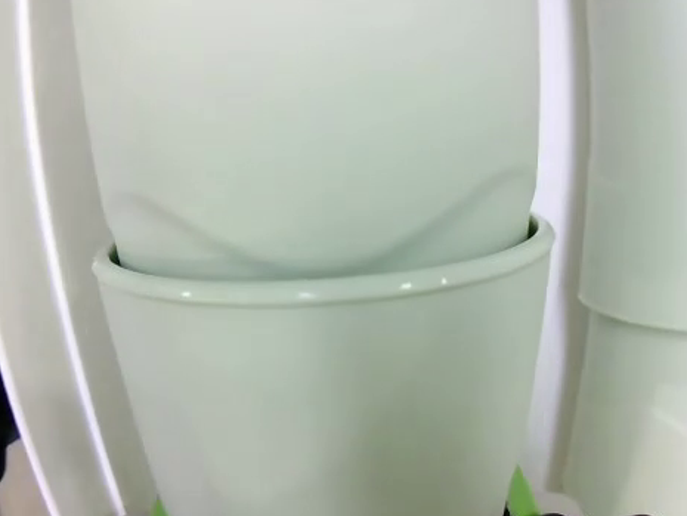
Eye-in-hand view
the point at (x=250, y=462) distance to camera ... 0.07 metres
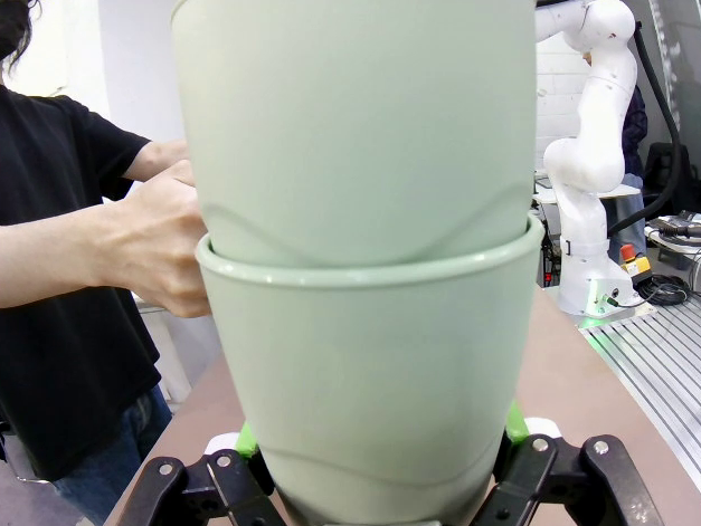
the point at (x=26, y=378) distance to camera ... 0.41 metres
